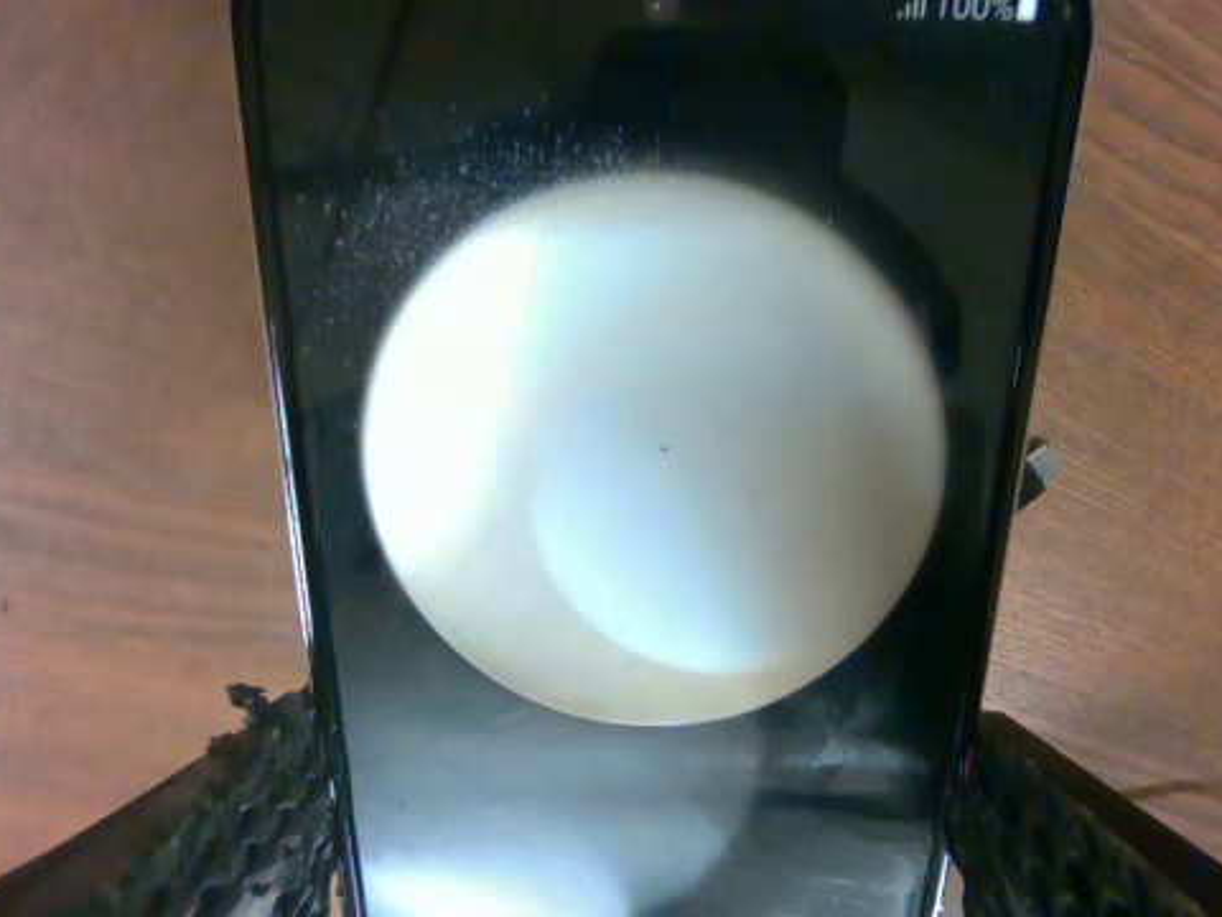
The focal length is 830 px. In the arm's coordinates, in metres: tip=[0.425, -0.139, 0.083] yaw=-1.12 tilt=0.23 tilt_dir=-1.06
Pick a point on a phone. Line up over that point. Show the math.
Phone: at (436, 105)
Spot straight below the gripper: (652, 752)
Offset right in the picture: about -0.017 m
Offset up in the picture: about 0.068 m
Picture right, in the arm's axes = (cos(yaw), sin(yaw)) = (cos(-1.12), sin(-1.12)) = (0.436, -0.900)
Picture up, in the arm's axes = (-sin(yaw), cos(yaw)) = (0.900, 0.436)
Move = offset right * picture right + offset up * picture up = -0.017 * (0.436, -0.900) + 0.068 * (0.900, 0.436) = (0.054, 0.045) m
Target = tip + move = (0.425, -0.139) + (0.054, 0.045) = (0.479, -0.094) m
Distance to move = sqrt(0.054^2 + 0.045^2) = 0.070 m
Lined up already (within 0.02 m)? 0.070 >= 0.02, so no
